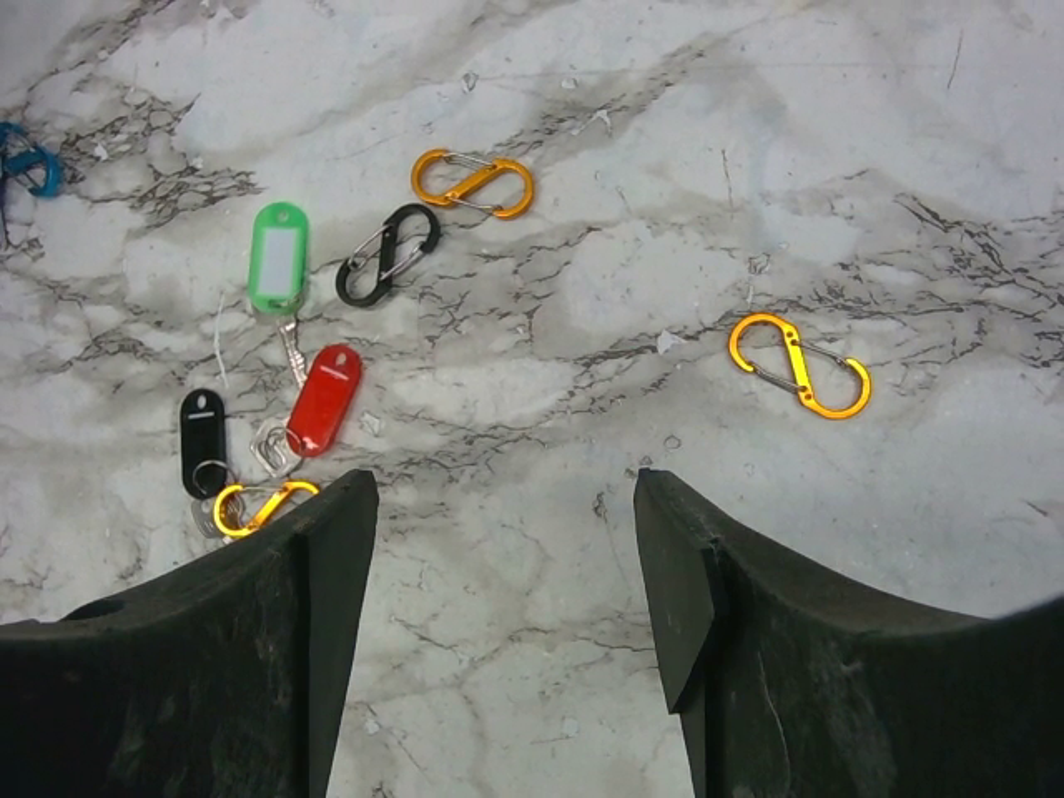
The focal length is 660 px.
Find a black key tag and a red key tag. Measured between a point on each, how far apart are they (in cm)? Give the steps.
Black key tag: at (203, 436), depth: about 28.5 cm
Red key tag: at (325, 399), depth: about 26.9 cm
Difference across the image: about 6.1 cm
Depth difference = 28.5 - 26.9 = 1.6 cm
Distance = sqrt(difference across the image^2 + depth difference^2) = sqrt(6.1^2 + 1.6^2) = 6.3 cm
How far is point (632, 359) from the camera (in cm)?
24.6
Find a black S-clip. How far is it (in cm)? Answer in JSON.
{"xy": [389, 255], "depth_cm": 26.5}
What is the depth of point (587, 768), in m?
0.244
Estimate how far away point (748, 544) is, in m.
0.097
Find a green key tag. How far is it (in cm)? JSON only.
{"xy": [280, 256], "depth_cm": 27.5}
